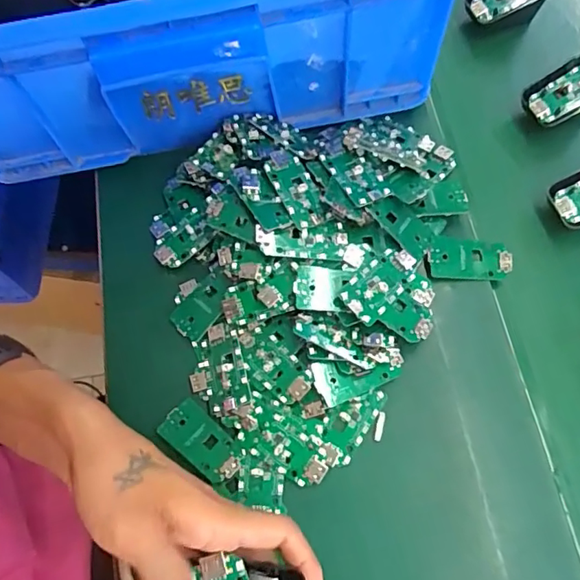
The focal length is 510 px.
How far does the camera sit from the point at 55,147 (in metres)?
0.418

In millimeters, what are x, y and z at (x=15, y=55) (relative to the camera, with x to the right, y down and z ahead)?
(-173, -148, 325)

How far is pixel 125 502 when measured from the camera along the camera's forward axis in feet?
0.787

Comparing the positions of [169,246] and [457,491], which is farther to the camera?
[169,246]

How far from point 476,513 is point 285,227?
0.229 m

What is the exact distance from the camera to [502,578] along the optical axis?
312mm

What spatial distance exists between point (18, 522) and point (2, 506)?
0.018 m

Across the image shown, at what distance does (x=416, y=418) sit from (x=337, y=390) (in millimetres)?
60

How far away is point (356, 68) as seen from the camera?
39.8 centimetres

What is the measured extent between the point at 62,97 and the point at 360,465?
334mm

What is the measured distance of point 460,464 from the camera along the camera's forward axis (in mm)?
336

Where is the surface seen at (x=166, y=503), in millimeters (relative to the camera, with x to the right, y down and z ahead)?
(-61, 106, 247)

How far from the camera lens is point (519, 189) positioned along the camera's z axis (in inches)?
18.32

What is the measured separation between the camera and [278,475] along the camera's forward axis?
0.338 meters

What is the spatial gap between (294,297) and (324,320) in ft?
0.089

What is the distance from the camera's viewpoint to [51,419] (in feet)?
0.913

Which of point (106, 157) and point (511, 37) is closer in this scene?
point (106, 157)

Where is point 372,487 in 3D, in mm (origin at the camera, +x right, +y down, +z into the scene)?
(56, 133, 338)

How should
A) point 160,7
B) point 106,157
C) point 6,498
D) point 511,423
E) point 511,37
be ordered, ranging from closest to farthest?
point 160,7 < point 511,423 < point 6,498 < point 106,157 < point 511,37

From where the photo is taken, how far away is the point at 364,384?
34.9 cm

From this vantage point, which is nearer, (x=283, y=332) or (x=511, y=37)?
(x=283, y=332)

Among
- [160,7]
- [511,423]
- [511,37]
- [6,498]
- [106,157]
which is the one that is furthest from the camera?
[511,37]

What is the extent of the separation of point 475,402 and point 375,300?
10.3cm
